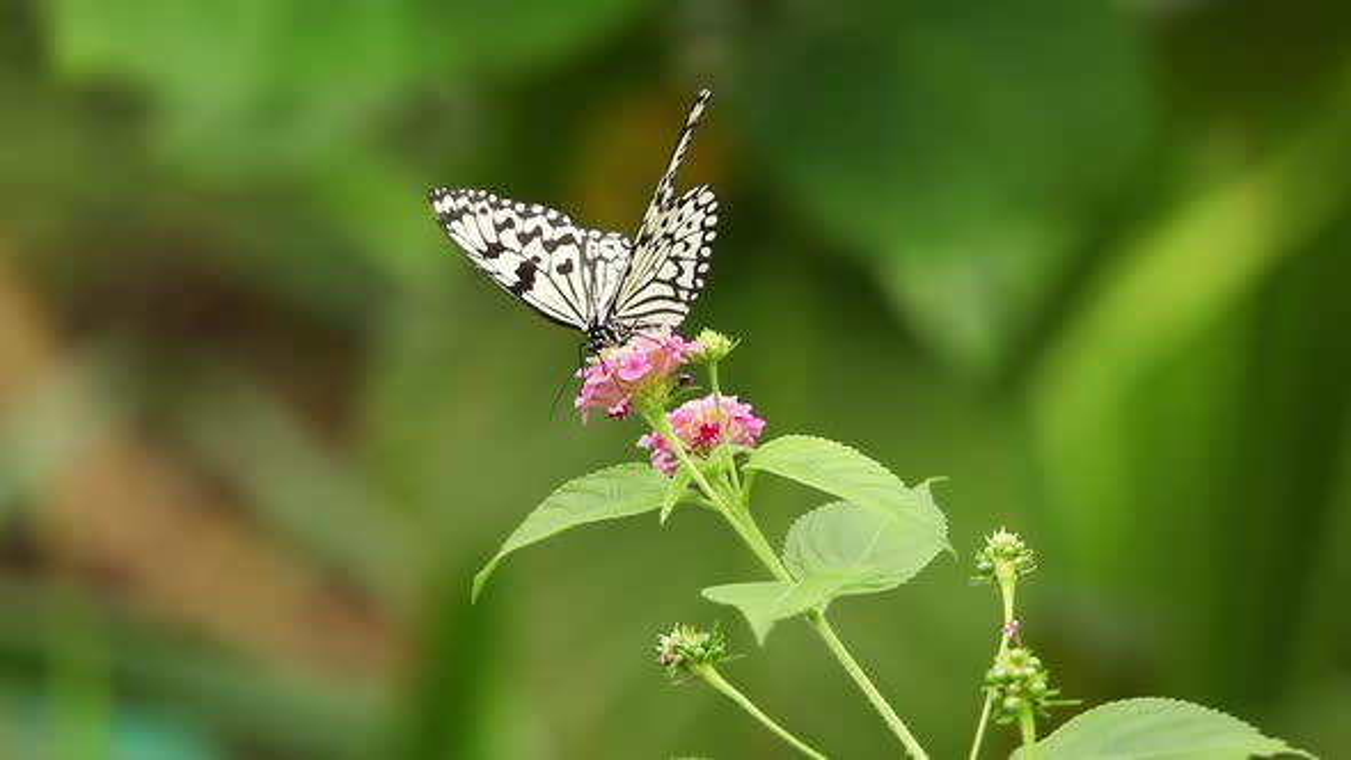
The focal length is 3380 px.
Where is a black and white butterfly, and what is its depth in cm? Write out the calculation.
Location: (594, 257)
Opposite edges: (447, 234), (708, 259)
Apparent size = √((708 - 447)² + (259 - 234)²) = 262 px
Actual size ≈ 6.0 cm
Distance = focal length · actual size / apparent size = 3380 · 6.0 / 262 = 77.4 cm
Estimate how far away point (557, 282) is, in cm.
78.3
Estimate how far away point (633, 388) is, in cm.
71.9
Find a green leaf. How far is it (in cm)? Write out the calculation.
Location: (852, 481)
Opposite edges: (763, 445), (946, 523)
Apparent size = √((946 - 763)² + (523 - 445)²) = 199 px
Actual size ≈ 4.1 cm
Distance = focal length · actual size / apparent size = 3380 · 4.1 / 199 = 69.6 cm
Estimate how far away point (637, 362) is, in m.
0.72
